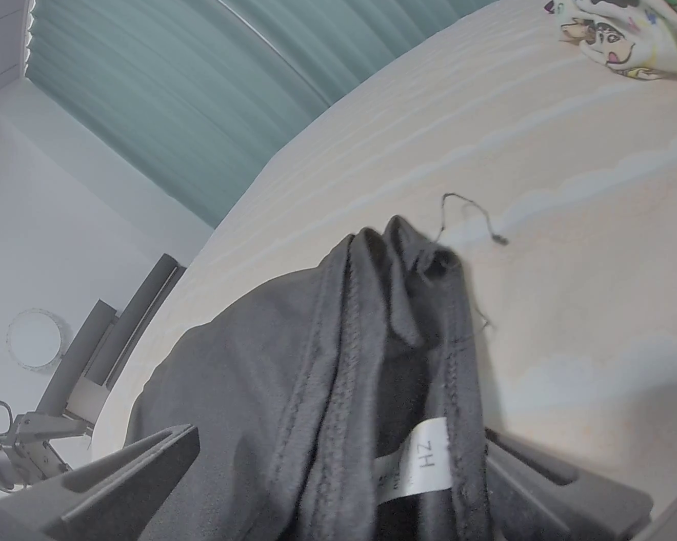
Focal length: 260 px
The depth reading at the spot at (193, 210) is 2.22 m.
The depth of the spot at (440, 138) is 0.20 m.
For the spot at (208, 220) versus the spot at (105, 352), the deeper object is the spot at (208, 220).
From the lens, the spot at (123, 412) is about 0.34 m away.
